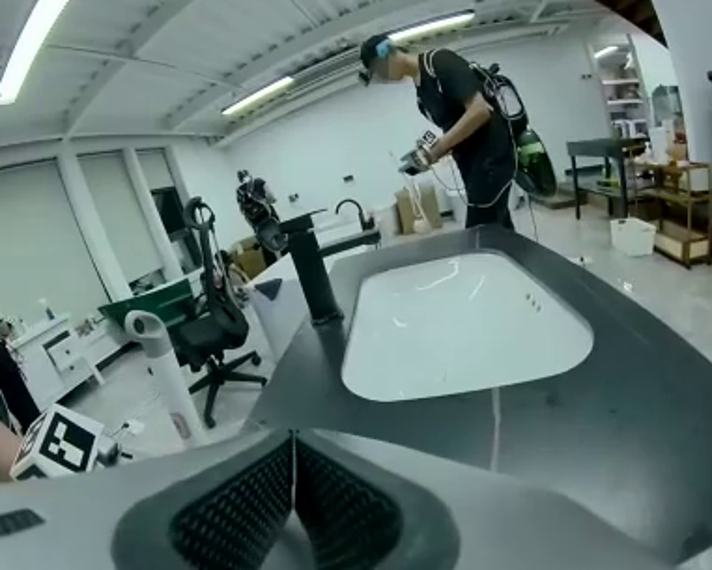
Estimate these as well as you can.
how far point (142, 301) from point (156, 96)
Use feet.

8.4

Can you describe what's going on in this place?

This is a bright indoor workspace with white walls and long ceiling lights, seen from behind a gripper. A person wearing a backpack and headgear stands beyond a counter with a basin, holding a device with a patterned marker on it. Another person with gear is further back, and there are desks, a chair and shelves around the room.

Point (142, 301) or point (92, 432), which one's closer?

point (92, 432)

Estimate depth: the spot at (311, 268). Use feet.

1.5

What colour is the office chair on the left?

Black

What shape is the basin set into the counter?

It looks like a rectangle with rounded corners.

